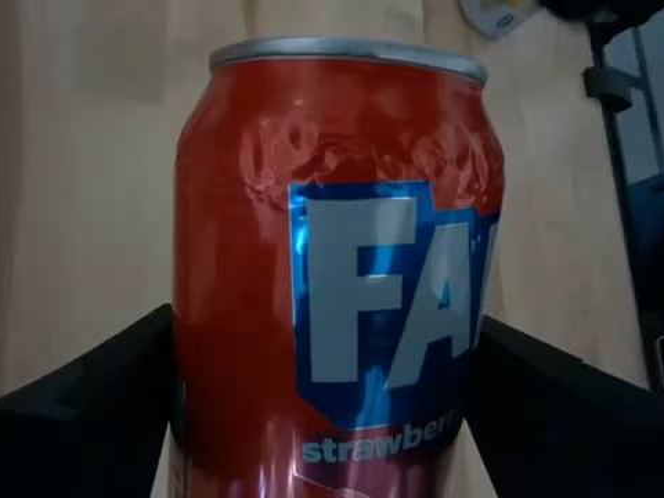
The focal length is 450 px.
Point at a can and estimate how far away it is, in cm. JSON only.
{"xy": [338, 187], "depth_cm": 6.6}
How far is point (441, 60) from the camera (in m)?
0.071
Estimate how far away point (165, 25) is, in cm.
25.2
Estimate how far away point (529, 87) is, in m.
0.373
